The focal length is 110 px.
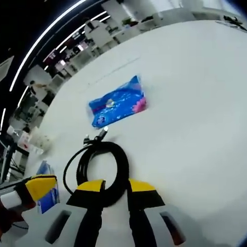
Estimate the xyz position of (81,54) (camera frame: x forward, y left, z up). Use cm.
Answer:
(202.1, 91.2, 159.8)

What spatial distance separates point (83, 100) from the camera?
37.6cm

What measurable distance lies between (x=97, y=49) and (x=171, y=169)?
113.84 inches

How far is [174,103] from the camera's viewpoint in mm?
171

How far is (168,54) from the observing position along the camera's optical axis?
275 millimetres

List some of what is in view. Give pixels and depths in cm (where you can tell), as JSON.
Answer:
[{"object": "blue packet", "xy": [118, 105], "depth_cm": 23.1}, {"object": "black coiled cable", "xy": [97, 167]}]

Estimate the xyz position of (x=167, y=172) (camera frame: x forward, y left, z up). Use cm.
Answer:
(11.9, -5.5, -5.9)

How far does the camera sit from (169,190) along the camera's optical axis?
0.339 feet

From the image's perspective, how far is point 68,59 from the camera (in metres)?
2.58

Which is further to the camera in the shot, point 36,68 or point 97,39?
point 36,68

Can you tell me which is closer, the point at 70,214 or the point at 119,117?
the point at 70,214

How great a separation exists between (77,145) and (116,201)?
0.535ft

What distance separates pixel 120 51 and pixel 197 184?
0.67 metres

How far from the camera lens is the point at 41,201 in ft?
0.58

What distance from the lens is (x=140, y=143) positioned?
162 millimetres

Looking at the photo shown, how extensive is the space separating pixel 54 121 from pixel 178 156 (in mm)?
501

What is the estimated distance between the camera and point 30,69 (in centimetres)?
300.4

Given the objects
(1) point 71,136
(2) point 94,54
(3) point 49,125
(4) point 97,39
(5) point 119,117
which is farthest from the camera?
(2) point 94,54
